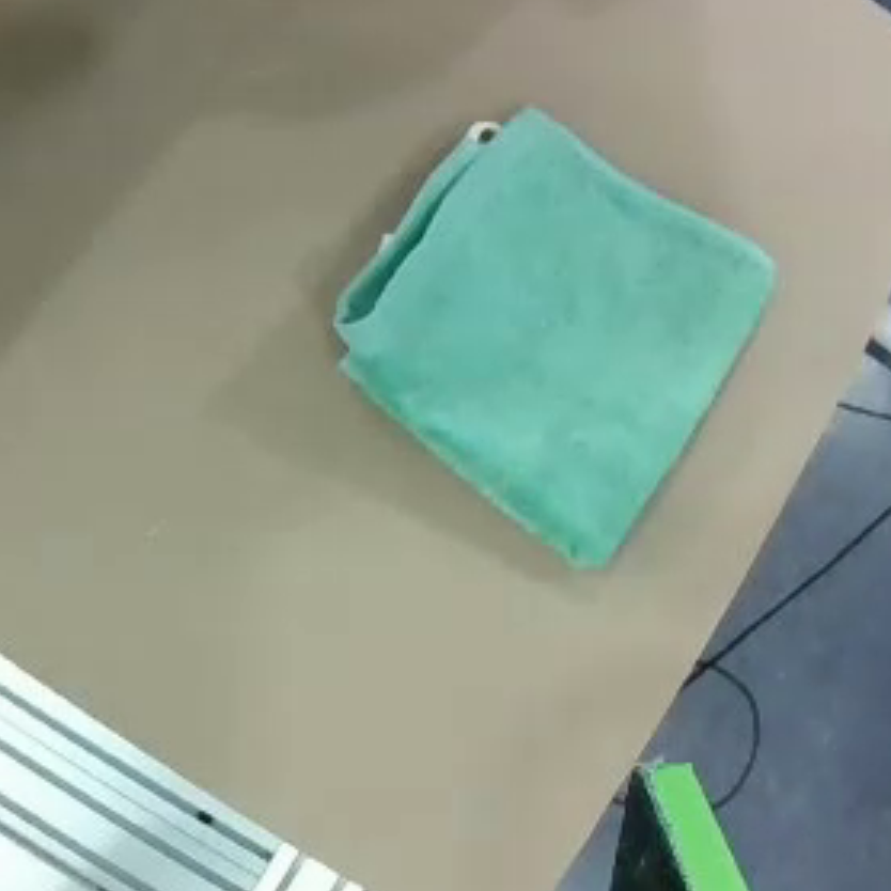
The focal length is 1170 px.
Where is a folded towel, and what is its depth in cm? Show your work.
Pixel: (556, 331)
Edge pixels: (398, 227), (697, 426)
Size in pixels = sqrt((697 - 398)**2 + (426 - 227)**2) = 359 px
Real size ~ 18.0 cm
Distance = focal length * real size / size in pixels = 1170 * 18.0 / 359 = 58.7 cm
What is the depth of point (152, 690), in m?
0.573
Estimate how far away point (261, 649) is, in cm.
57.7
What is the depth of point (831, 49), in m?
0.624
